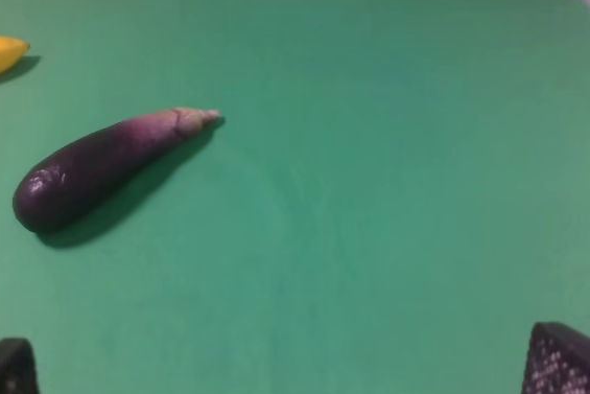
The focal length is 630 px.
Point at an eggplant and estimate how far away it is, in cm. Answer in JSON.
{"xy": [71, 181], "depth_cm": 43.1}
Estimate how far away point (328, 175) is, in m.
0.499
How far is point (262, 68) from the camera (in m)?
0.583
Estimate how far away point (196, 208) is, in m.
0.469
